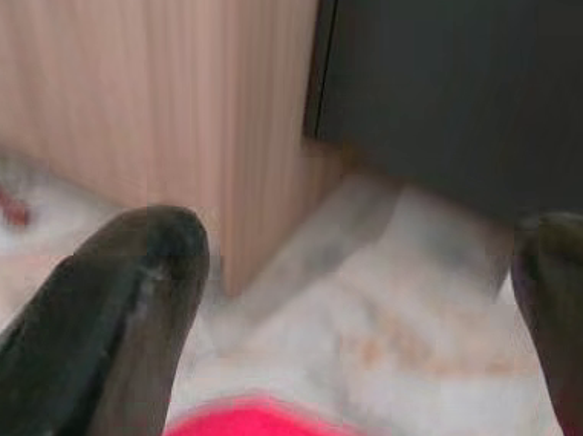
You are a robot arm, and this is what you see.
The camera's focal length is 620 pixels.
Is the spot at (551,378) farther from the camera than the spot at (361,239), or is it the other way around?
the spot at (361,239)
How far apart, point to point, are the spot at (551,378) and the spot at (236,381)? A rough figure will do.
798 millimeters
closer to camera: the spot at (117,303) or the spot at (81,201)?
the spot at (117,303)
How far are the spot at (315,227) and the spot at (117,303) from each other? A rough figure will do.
1000 millimeters
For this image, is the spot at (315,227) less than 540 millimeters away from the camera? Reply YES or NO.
NO
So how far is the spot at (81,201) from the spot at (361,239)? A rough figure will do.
470 millimeters
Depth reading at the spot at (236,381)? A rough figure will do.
849 millimeters
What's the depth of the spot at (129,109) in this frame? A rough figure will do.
788 millimeters
